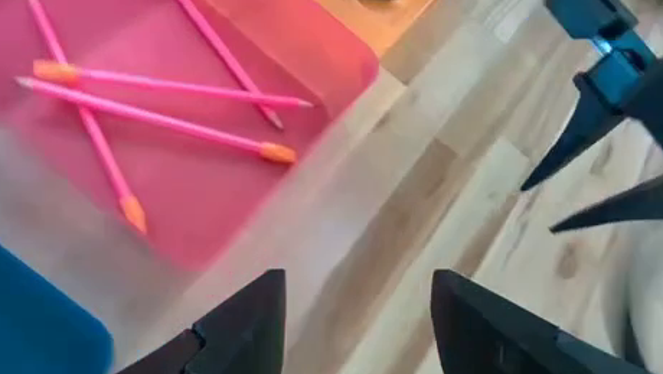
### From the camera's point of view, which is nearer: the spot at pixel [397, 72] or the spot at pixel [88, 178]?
spot at pixel [88, 178]

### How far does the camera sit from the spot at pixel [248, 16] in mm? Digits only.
362

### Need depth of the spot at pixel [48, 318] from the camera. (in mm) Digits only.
256

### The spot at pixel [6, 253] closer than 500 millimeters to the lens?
Yes

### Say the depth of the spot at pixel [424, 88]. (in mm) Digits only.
399

